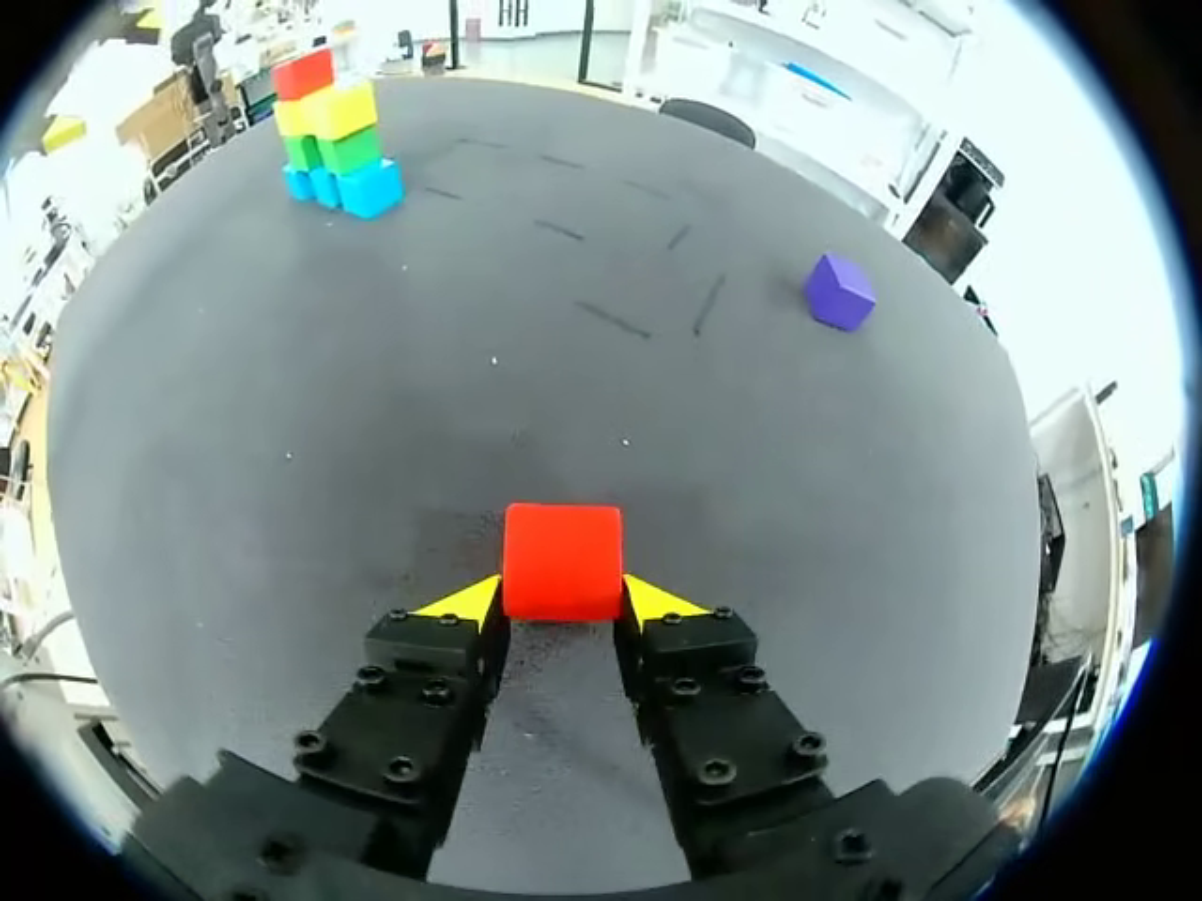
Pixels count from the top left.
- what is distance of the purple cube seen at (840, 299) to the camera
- 6.6 in
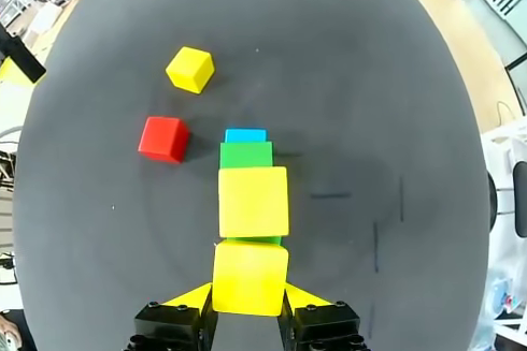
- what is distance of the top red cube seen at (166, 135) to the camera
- 6.3 in
